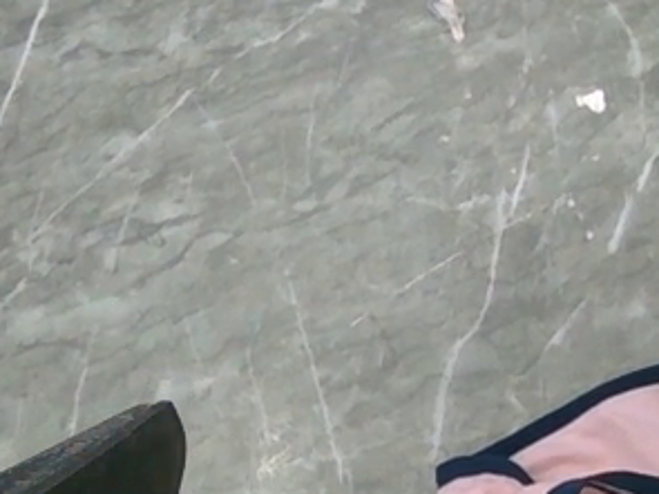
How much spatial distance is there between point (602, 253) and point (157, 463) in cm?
25.6

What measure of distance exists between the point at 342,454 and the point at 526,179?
13.1 centimetres

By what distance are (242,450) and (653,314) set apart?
16.1 cm

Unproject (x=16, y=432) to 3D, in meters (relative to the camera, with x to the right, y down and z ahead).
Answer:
(-0.118, 0.072, 0.389)

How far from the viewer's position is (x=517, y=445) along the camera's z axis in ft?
1.10

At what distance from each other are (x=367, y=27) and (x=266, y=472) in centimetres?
19.9

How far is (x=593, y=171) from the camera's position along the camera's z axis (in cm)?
37.8

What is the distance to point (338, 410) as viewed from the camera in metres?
0.36

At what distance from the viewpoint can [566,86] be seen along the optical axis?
398 mm

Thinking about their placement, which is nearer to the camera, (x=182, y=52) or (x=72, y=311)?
(x=72, y=311)

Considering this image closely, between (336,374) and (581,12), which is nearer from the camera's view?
(336,374)

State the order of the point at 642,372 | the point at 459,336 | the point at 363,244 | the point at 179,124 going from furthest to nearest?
the point at 179,124 → the point at 363,244 → the point at 459,336 → the point at 642,372

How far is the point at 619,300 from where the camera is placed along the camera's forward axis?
35.1cm

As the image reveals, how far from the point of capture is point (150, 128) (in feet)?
1.44

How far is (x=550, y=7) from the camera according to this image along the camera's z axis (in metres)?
0.42

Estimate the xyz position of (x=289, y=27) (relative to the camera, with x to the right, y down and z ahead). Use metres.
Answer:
(-0.016, -0.097, 0.446)

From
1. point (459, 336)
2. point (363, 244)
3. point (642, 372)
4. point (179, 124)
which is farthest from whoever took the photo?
point (179, 124)

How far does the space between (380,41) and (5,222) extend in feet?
0.58

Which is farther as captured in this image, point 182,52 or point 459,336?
point 182,52

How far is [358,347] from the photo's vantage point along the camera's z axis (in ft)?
1.21

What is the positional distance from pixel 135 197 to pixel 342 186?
3.49 inches

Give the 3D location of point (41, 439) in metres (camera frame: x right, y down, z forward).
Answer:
(-0.108, 0.074, 0.385)

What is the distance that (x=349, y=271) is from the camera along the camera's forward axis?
385 mm
